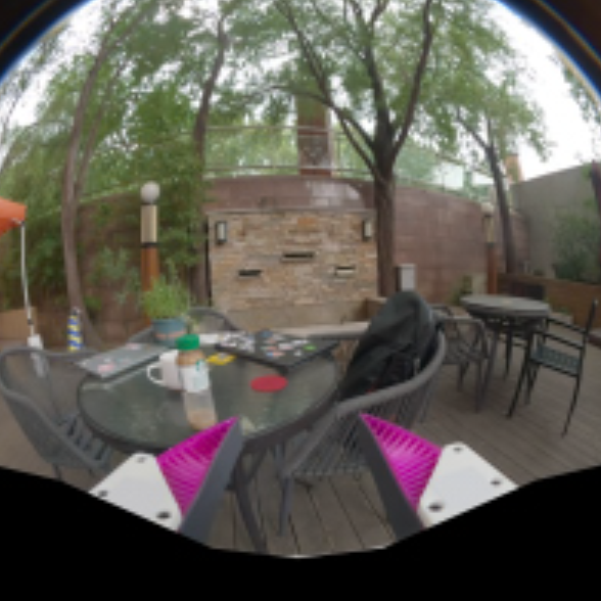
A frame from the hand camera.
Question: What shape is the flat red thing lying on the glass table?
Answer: It is round, like a flat disc.

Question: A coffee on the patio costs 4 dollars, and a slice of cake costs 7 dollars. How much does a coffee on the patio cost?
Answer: 4 dollars

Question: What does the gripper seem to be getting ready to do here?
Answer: Perhaps pick something up from the table

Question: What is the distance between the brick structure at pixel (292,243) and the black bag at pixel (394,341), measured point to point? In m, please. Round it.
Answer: 3.2 m

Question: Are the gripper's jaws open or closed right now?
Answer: They are open.

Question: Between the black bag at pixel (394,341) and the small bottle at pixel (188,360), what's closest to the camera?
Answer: the small bottle

